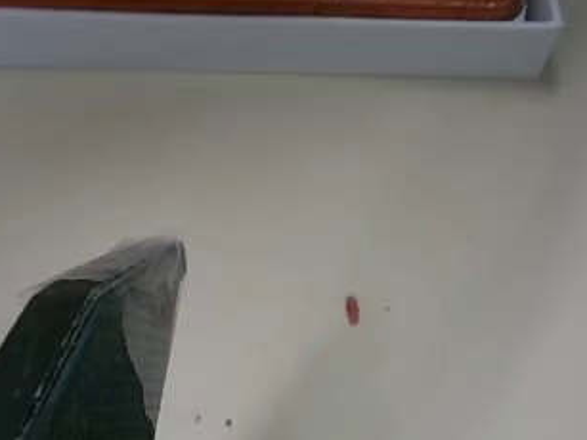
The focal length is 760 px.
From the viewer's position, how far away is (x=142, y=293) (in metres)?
0.088

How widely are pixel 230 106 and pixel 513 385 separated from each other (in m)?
0.107

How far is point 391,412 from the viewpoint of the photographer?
17.0 centimetres

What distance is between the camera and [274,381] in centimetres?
17.2

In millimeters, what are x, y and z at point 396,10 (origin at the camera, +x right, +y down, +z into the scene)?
(29, -59, 208)

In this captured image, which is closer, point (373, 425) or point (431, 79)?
point (373, 425)

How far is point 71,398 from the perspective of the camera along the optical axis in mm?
69

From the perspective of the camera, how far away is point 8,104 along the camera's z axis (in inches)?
8.27

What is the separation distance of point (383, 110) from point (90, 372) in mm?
157

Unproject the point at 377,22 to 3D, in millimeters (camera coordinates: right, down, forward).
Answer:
(23, -55, 207)

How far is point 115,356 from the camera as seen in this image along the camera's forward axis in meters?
0.079

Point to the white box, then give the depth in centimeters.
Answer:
(209, 48), 21.3 centimeters

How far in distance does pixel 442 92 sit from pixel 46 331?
171 mm

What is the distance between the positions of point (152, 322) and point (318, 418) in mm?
85

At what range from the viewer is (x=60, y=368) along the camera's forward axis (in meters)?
0.068

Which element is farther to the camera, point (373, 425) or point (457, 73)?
point (457, 73)

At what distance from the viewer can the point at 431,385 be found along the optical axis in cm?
17.3

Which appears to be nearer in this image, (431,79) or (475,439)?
(475,439)
